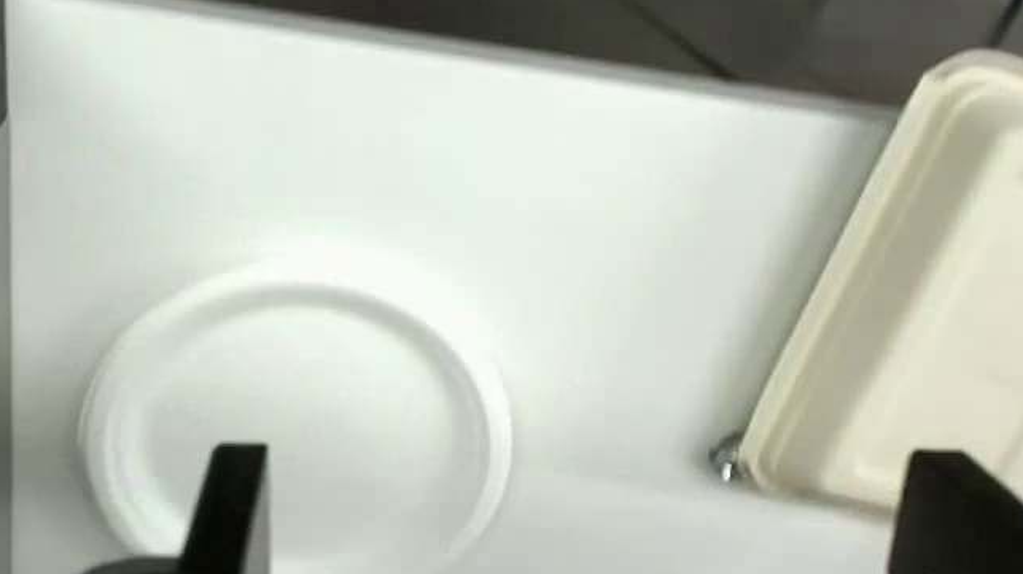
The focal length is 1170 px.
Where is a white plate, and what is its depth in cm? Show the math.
Location: (311, 364)
Edge pixels: (81, 436), (509, 436)
Span in the image = 509 − 81 = 428 px
Physical span ≈ 22.0 cm
Depth = focal length × physical span ÷ span in the image = 1170 × 22.0 ÷ 428 = 60.1 cm
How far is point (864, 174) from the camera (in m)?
0.552
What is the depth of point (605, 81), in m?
0.531
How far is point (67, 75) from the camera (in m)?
0.516
